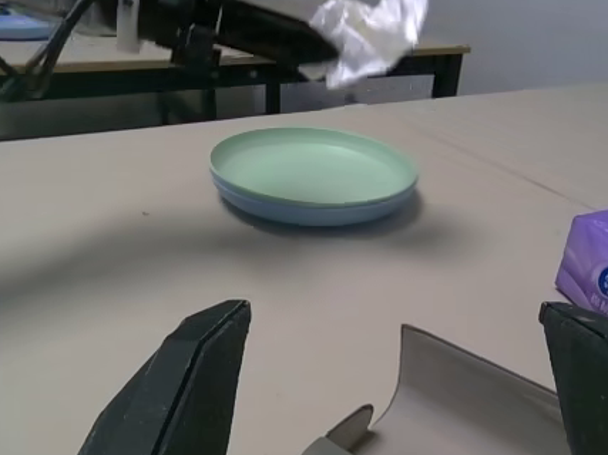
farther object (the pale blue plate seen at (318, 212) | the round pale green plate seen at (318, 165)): round pale green plate
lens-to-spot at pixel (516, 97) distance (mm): 965
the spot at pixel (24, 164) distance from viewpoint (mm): 556
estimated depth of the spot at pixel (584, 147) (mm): 714
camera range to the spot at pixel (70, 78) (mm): 1088
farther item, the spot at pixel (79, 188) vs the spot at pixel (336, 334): spot at pixel (79, 188)
